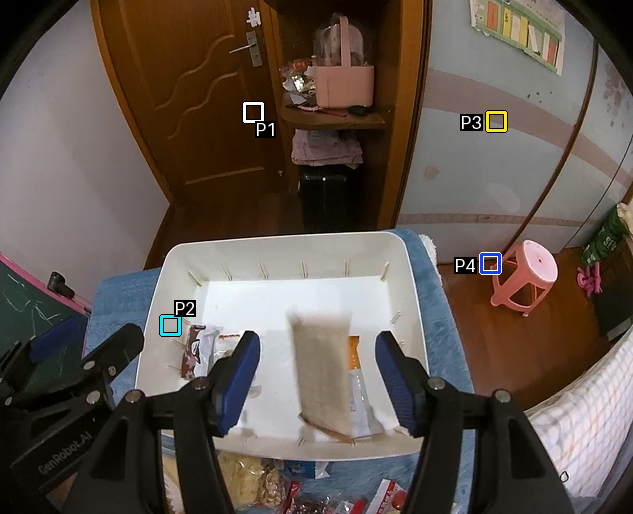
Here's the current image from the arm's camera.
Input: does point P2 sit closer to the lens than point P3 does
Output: Yes.
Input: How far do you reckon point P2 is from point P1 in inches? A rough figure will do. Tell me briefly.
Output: Close to 45 inches.
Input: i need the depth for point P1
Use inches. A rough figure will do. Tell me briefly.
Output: It's roughly 39 inches from the lens.
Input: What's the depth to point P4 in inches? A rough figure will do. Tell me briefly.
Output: 44 inches from the camera.
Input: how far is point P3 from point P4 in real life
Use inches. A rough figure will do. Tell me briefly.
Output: approx 35 inches
